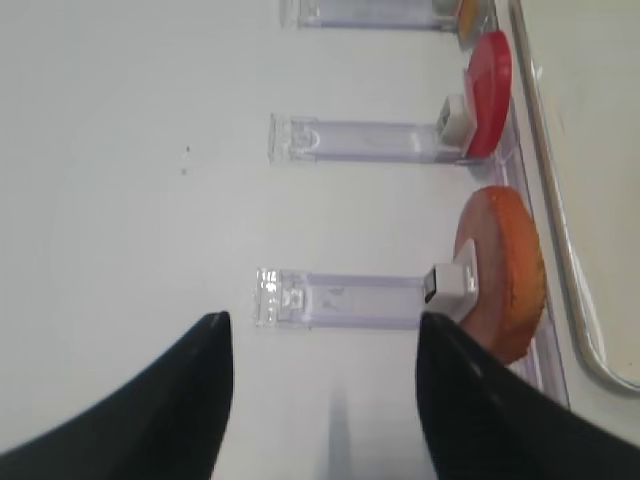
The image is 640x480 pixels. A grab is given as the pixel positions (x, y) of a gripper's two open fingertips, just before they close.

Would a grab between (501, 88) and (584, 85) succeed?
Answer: No

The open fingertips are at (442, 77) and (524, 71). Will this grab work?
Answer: Yes

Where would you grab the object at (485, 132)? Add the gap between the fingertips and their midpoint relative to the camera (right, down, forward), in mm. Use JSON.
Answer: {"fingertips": [[460, 90], [513, 90]], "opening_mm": 35, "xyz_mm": [110, -84, 328]}

